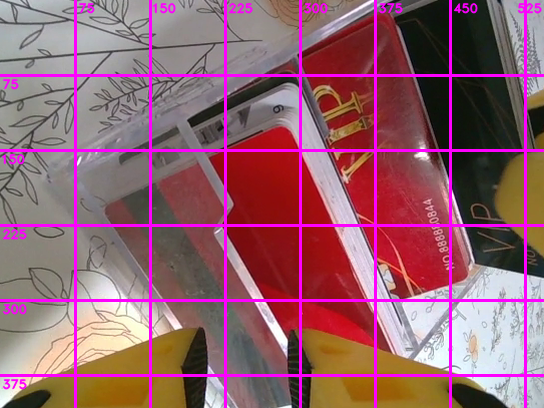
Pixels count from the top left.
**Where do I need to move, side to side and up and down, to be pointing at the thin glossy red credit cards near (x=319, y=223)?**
Move the gripper 1.7 cm right and 2.5 cm up.

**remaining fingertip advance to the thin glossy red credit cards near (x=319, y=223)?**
I'd say 1.5 cm.

